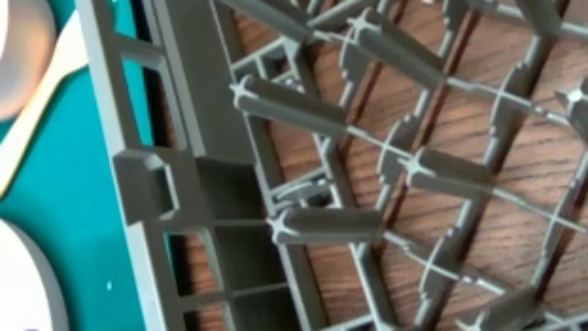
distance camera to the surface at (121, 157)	24.6 centimetres.
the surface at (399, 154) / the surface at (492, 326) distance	9.6 centimetres.
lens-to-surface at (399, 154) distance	25.7 centimetres.
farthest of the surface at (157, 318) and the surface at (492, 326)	The surface at (157, 318).
